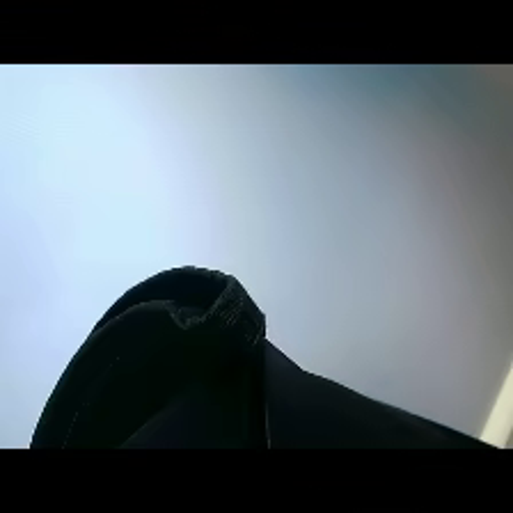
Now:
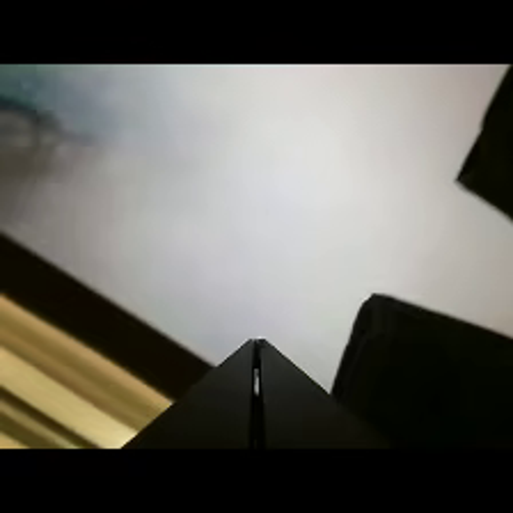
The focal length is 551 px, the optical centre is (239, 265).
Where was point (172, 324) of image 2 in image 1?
out of view
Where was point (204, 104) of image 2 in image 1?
out of view
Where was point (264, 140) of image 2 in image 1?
out of view
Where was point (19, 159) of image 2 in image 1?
out of view
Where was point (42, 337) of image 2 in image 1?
out of view
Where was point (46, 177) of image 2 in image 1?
out of view
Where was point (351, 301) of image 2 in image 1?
out of view
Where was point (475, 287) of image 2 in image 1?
out of view
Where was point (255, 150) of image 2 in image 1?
out of view
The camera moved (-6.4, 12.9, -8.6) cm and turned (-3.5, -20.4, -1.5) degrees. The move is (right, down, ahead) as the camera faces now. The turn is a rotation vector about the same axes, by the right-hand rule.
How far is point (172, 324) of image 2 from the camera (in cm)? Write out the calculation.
Match in image 1: out of view, so can't triangulate
Depth ≈ 38.1 cm
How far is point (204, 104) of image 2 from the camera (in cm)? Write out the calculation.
Match in image 1: out of view, so can't triangulate
Depth ≈ 37.9 cm
